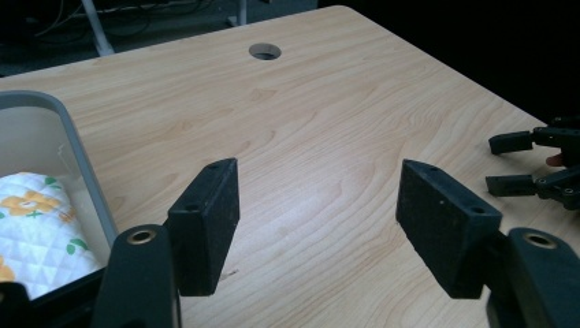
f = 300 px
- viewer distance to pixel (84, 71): 37.1cm
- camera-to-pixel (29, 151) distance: 23.4cm
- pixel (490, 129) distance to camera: 39.5cm
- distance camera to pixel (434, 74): 46.6cm
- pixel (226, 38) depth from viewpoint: 46.4cm
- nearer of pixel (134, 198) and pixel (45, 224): pixel (45, 224)
